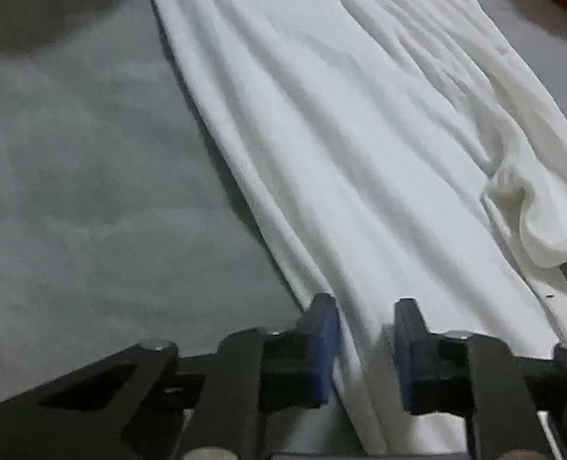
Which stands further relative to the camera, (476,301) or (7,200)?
(476,301)

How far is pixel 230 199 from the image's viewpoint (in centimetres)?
19.3

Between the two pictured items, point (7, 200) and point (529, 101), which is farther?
point (529, 101)

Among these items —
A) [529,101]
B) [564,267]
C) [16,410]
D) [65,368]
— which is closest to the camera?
[16,410]

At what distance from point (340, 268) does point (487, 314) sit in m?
0.059

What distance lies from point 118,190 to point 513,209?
162mm

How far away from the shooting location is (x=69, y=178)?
0.178 m

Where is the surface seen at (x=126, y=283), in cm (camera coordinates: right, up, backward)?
(-4.9, -1.7, -16.2)

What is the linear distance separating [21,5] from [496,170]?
0.794ft

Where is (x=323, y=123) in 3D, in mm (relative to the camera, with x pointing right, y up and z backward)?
(17, 45, -222)

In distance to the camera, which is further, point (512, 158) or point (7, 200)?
point (512, 158)

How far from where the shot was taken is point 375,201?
8.11 inches

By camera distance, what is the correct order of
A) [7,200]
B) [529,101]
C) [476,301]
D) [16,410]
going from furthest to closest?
[529,101], [476,301], [7,200], [16,410]

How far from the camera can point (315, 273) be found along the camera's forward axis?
177mm

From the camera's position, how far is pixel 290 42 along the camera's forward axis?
25.3cm

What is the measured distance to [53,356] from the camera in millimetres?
142

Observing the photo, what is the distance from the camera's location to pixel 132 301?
0.522 feet

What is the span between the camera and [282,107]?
223mm

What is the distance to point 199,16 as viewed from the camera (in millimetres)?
245

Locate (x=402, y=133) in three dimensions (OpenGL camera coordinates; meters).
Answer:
(0.053, 0.043, -0.234)

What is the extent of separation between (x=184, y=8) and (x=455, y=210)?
0.163m

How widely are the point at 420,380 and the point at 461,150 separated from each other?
16.9 cm

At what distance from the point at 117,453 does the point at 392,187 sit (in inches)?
6.59
